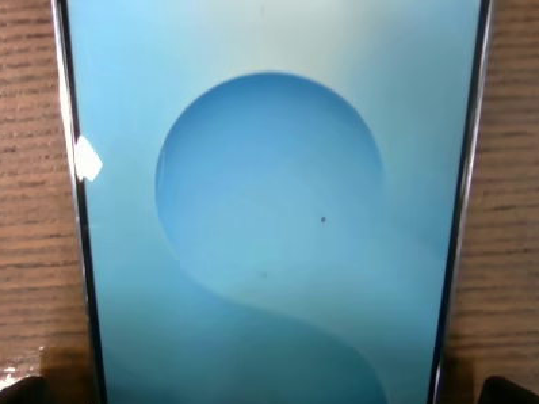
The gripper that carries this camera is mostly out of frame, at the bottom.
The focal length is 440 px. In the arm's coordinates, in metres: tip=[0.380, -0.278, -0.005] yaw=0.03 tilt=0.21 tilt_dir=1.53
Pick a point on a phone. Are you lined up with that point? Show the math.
Phone: pixel (271, 115)
Going straight down, the gripper lands at: (262, 400)
Gap right in the image ≈ 0.001 m
Gap up in the image ≈ 0.060 m
Image right, in the arm's axes = (cos(yaw), sin(yaw)) = (cos(0.03), sin(0.03)) = (1.000, 0.030)
Image up, in the arm's axes = (-sin(yaw), cos(yaw)) = (-0.030, 1.000)
Move = gap right × image right + gap up × image up = 0.001 × (1.000, 0.030) + 0.060 × (-0.030, 1.000) = (-0.001, 0.060) m
Target = tip + move = (0.380, -0.278) + (-0.001, 0.060) = (0.379, -0.218) m
Distance to move = √((-0.001)² + 0.060²) = 0.060 m
Lined up (within 0.02 m)? 0.060 ≥ 0.02, so no
